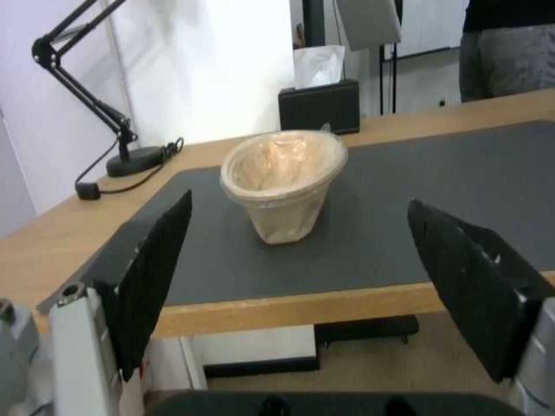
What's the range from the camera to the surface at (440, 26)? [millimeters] 2556 millimeters
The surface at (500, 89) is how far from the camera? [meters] 1.013 meters
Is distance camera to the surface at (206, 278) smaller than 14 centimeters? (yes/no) No
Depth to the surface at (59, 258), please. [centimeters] 38.5 centimeters
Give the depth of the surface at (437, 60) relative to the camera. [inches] 108.0 inches
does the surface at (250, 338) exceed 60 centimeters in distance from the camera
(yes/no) Yes
